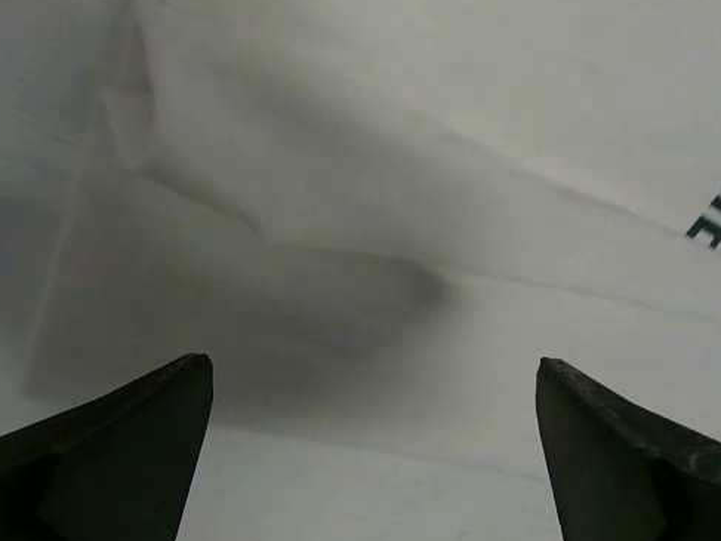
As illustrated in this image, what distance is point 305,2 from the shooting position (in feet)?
0.473

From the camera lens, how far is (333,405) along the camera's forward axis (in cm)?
20.6

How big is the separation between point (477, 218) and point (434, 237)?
0.049 ft

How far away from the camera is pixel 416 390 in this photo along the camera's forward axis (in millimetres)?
211

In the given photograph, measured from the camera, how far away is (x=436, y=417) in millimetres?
220

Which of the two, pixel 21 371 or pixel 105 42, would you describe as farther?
pixel 21 371

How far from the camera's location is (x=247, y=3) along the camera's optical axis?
0.142 metres

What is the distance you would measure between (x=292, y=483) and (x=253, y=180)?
12.1 centimetres

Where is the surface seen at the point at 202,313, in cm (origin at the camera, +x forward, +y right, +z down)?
(17.7, -4.7, 1.3)

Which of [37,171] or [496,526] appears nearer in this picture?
[37,171]

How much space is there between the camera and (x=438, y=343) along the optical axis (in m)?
0.203

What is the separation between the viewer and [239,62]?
0.148 m

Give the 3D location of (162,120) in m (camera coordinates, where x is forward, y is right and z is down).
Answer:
(0.150, -0.049, -0.037)

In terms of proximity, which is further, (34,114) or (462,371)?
(462,371)

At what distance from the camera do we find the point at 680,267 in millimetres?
212

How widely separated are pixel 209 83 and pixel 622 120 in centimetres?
12.2

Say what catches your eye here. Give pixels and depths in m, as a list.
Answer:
- white tee (521,137): 0.173 m

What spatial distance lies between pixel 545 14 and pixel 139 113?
0.358 feet
